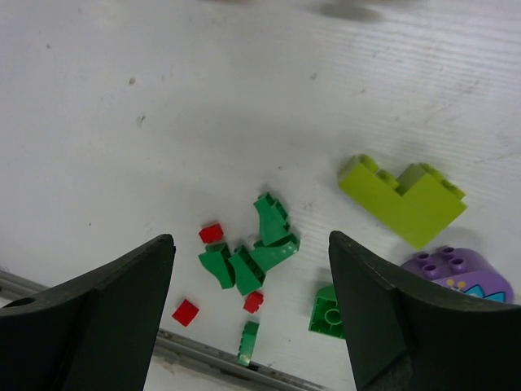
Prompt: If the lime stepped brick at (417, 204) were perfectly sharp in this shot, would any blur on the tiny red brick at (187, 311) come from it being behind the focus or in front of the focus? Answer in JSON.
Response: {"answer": "behind the focus"}

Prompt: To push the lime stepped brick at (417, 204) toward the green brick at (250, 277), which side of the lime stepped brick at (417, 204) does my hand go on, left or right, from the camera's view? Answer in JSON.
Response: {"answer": "right"}

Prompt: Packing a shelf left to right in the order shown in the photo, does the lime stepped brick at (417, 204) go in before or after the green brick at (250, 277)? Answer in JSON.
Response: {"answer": "after"}

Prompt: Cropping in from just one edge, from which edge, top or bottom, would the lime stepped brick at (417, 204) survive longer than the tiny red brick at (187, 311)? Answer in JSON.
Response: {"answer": "bottom"}

